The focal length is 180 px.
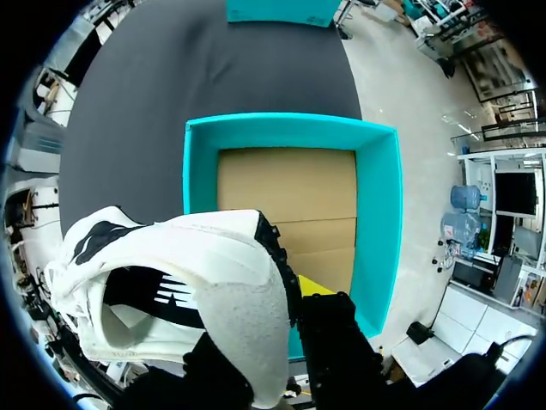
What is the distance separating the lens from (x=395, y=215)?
23.0cm

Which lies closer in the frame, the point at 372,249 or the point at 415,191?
the point at 372,249

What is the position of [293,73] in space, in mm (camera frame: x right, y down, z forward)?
(41, -301, 331)

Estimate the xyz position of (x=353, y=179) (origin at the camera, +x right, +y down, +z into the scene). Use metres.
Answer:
(0.166, -0.054, 0.346)

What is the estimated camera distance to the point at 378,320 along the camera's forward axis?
0.242 meters

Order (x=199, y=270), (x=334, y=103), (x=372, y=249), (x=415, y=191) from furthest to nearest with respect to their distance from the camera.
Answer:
(x=415, y=191) > (x=334, y=103) > (x=372, y=249) > (x=199, y=270)

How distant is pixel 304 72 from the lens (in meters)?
0.333

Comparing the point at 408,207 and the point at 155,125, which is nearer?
the point at 155,125

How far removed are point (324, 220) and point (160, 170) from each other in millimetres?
353

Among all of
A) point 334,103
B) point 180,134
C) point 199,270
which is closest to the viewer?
point 199,270

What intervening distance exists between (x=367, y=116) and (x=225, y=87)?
1.278 meters

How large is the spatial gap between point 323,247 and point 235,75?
42.1cm

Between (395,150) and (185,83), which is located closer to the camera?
(395,150)

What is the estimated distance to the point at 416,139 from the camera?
1210 millimetres

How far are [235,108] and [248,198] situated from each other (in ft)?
0.610

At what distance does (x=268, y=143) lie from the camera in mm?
310

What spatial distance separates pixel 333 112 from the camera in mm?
343

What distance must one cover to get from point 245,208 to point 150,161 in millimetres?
235

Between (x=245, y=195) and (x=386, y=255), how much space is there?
0.273 m

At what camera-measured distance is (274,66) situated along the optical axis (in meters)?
0.327

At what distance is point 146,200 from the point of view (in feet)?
1.046

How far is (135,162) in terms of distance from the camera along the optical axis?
31.1cm

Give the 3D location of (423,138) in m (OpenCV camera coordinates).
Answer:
(1.454, -0.668, 1.217)
